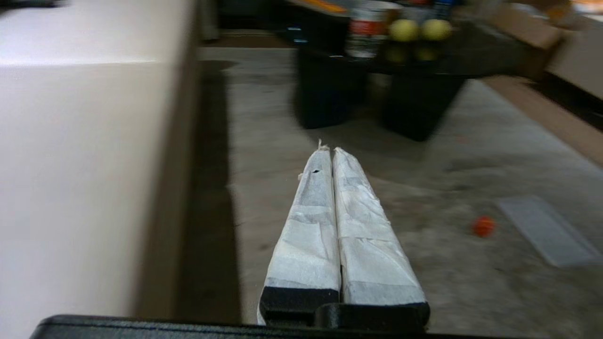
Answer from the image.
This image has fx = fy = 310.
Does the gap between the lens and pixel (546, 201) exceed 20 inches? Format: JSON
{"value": true}

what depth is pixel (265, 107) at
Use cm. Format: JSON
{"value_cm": 143.3}

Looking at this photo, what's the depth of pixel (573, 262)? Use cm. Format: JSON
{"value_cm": 93.2}

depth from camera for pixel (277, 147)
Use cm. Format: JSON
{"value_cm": 121.8}

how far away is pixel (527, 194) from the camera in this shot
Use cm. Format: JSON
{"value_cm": 114.4}

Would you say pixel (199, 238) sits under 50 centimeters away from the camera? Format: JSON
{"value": false}

